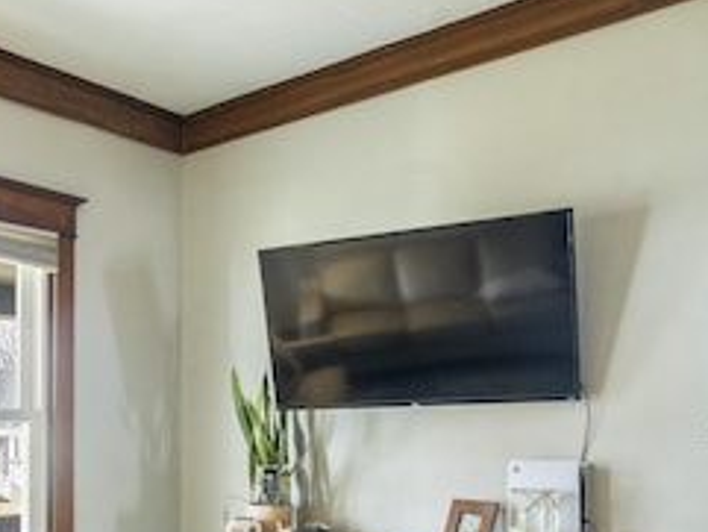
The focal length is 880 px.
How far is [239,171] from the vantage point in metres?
4.55

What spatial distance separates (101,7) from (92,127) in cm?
88

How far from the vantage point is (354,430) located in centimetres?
397

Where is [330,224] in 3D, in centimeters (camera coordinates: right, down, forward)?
(-13, -18, 421)

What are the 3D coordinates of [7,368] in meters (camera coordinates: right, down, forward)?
(-1.56, 0.45, 3.74)

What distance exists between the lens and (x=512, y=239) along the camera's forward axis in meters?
3.48

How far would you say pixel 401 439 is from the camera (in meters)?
3.84

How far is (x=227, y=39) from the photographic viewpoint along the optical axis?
12.7 ft

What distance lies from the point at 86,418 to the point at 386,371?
1425mm

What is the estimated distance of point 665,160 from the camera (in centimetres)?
350

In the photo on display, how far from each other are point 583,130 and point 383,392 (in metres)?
1.23

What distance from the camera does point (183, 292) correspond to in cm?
461

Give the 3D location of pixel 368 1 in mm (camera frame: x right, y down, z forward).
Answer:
(18, -997, 3662)

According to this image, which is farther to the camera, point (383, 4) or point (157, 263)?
point (157, 263)

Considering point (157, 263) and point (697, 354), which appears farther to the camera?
point (157, 263)

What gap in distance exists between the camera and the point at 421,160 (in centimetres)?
401

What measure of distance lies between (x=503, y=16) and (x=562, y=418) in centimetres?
158

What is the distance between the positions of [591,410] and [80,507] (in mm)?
2225

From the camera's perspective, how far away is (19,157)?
3862mm

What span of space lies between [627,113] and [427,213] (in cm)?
81
